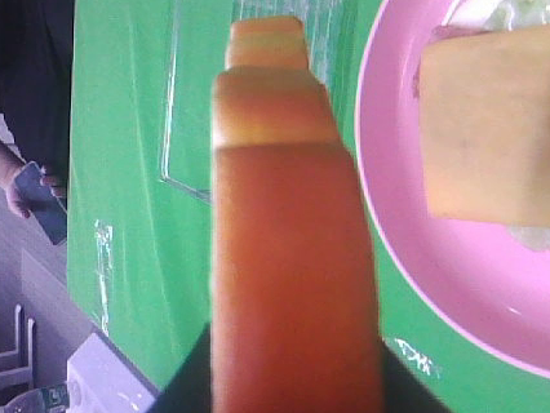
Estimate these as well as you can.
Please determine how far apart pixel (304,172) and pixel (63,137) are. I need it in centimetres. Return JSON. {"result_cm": 116.3}
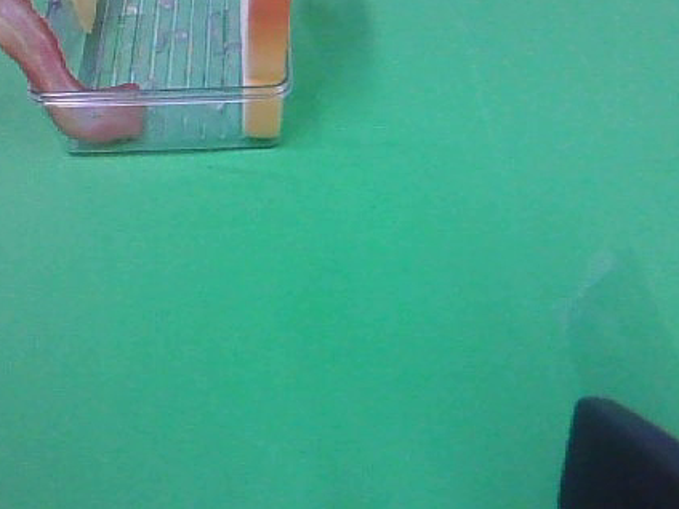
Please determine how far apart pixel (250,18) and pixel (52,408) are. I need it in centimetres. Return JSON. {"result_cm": 19.3}
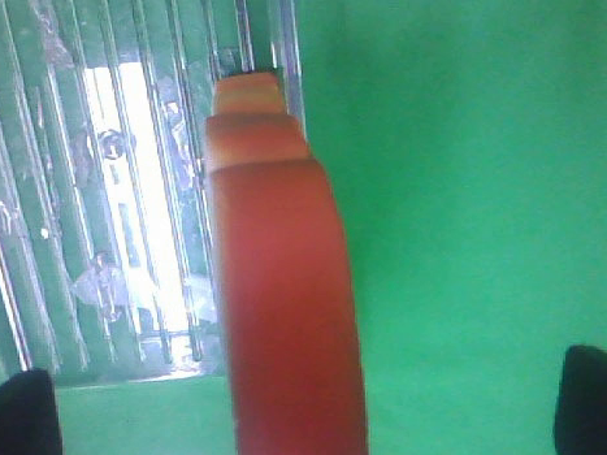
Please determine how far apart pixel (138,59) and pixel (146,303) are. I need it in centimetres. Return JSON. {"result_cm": 9.1}
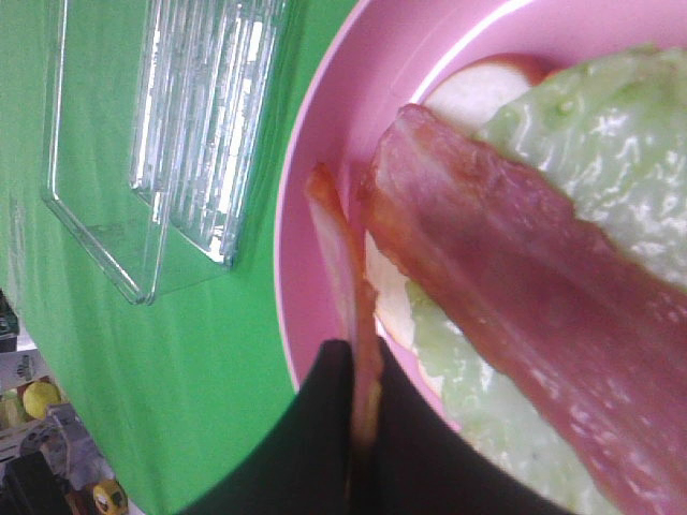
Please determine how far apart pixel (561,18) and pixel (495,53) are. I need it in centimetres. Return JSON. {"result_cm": 1.9}
